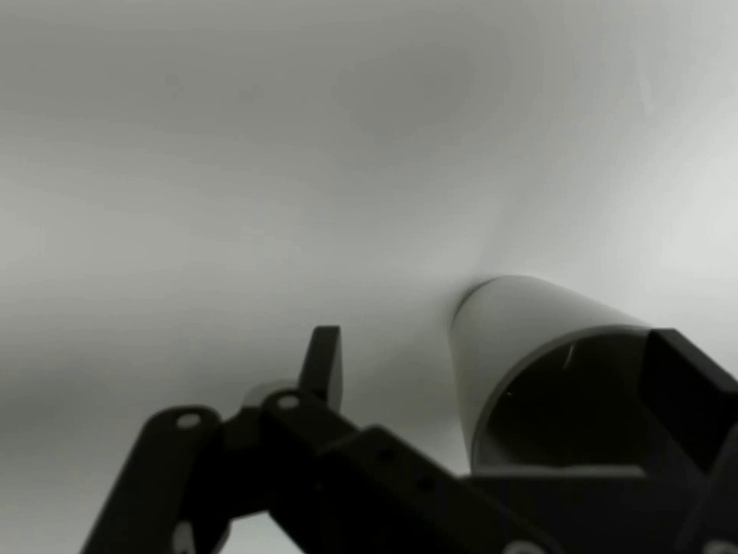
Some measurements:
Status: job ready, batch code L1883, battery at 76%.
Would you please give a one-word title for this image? Gripper
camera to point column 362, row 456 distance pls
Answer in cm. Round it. 9
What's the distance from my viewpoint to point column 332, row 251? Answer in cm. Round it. 28
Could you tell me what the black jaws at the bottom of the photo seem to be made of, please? They look like they are made of dark plastic or coated metal.
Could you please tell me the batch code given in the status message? The batch code is L1883.
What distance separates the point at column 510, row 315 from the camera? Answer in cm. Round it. 22
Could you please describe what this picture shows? A dark robotic gripper is positioned over a pale cup-like container with a dark interior, which stands on a plain, light grey surface.
